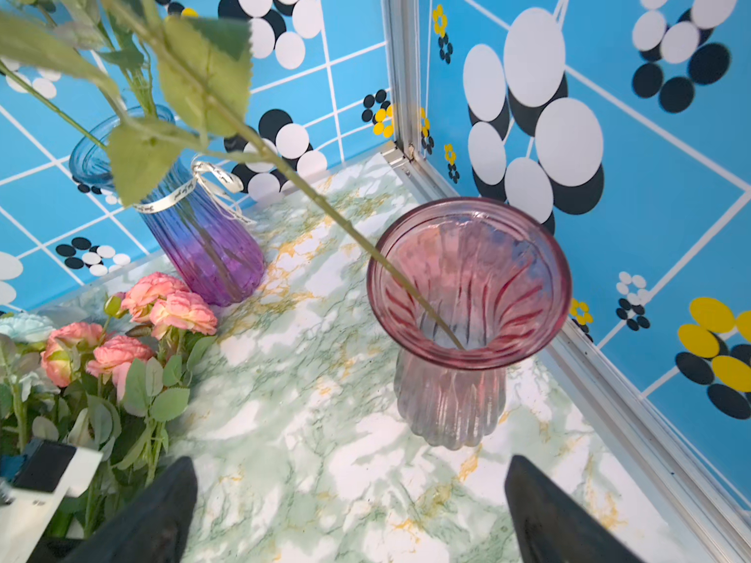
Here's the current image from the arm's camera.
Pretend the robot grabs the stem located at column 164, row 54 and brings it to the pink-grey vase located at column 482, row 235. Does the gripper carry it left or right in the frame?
right

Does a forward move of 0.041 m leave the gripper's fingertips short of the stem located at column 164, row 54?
Yep

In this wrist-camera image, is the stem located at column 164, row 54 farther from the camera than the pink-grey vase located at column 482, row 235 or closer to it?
closer

